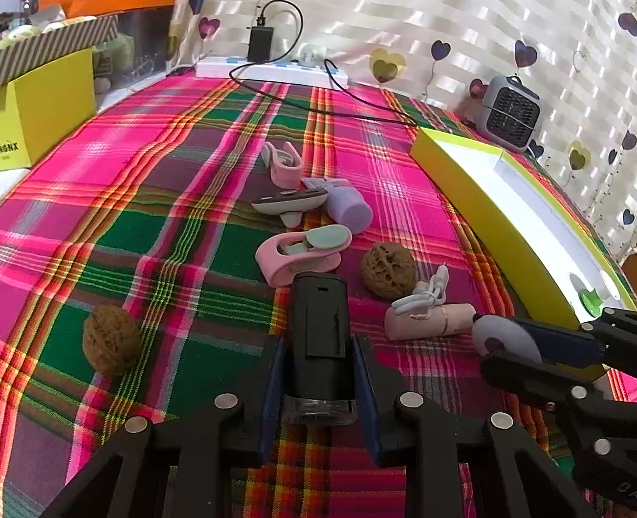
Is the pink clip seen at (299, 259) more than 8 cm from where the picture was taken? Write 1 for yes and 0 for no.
1
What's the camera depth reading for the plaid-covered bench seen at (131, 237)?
15.5 cm
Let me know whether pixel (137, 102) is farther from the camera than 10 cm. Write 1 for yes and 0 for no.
1
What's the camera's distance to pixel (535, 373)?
9.4 cm
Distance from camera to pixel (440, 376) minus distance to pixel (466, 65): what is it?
-32.6 cm
